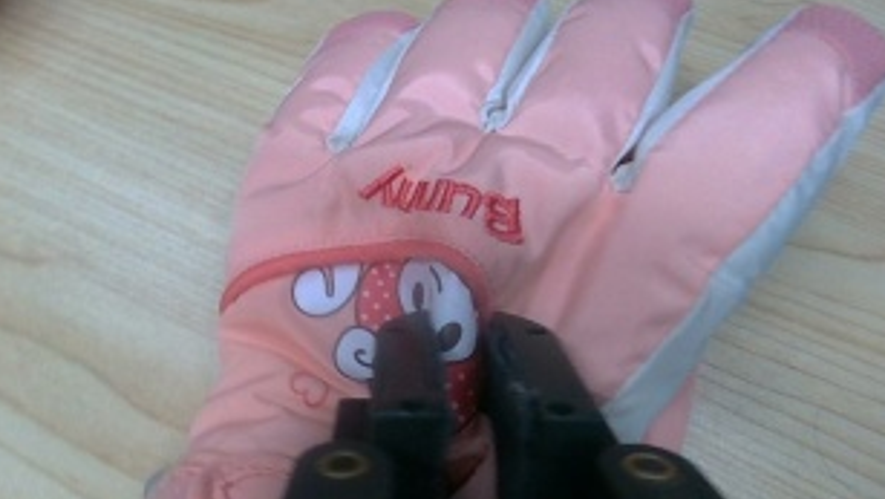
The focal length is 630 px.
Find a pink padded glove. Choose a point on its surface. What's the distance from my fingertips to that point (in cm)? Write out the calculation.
Where the fingertips would meet: pixel (446, 376), depth ≈ 11.2 cm
Pink padded glove: pixel (479, 180), depth ≈ 10.6 cm
Forward = object depth - fingertip depth = 10.6 - 11.2 = -0.6 cm
Right of the fingertips ≈ 0.5 cm
Down from the fingertips ≈ -3.3 cm
Distance = √(forward² + right² + down²) = √((-0.6)² + 0.5² + (-3.3)²) = 3.4 cm
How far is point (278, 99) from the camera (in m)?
0.16
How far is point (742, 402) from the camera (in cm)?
13.6
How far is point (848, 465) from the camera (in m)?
0.13
